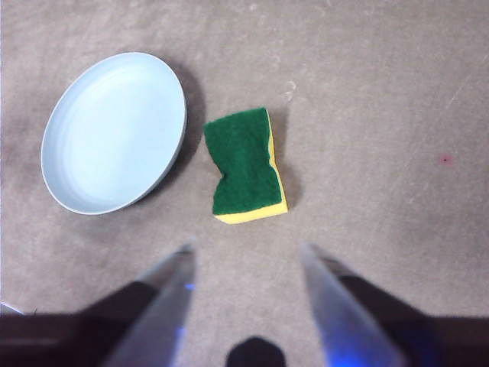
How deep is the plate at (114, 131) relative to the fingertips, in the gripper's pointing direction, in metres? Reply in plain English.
For the fingertips to be even with the plate at (114, 131), the arm must advance 0.303 metres.

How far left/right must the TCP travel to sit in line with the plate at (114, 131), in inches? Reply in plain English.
The left/right gap between the gripper fingers and the plate at (114, 131) measures 6.5 inches to the left.

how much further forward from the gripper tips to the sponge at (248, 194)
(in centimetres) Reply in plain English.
Depth-wise, along the approach, the sponge at (248, 194) lies in front of the fingers by 17.0 centimetres.

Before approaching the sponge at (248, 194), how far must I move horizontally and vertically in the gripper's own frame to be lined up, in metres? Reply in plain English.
The in-plane displacement from the gripper axis to the sponge at (248, 194) amounts to 0.001 metres to the left and 0.050 metres down.

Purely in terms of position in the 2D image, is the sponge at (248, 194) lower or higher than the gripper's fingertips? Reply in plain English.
The sponge at (248, 194) is higher in the 2D image.

